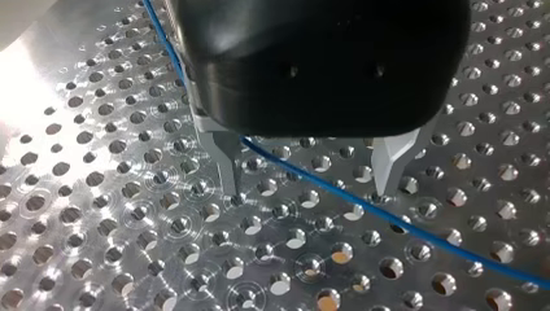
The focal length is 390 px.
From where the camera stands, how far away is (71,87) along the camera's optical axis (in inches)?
8.96

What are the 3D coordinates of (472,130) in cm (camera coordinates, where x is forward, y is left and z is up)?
(19.3, -9.4, 1.8)

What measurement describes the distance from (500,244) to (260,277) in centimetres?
9.9

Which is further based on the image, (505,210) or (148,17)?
(148,17)

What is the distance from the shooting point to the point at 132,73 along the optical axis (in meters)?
0.231

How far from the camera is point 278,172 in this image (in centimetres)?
18.7

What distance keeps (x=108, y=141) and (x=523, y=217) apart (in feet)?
0.650

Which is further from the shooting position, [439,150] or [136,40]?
[136,40]

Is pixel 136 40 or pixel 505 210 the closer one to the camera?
pixel 505 210

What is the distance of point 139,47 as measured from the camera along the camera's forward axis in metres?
0.245

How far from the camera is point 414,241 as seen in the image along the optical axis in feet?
0.539

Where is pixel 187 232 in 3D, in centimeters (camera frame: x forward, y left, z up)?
(17.3, 4.0, -2.9)

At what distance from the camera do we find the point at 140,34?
249 millimetres

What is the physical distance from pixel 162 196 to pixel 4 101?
121mm

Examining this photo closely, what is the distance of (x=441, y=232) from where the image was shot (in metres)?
0.166

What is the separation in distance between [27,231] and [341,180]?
0.474ft

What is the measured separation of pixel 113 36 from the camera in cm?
25.0

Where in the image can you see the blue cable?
(343, 195)
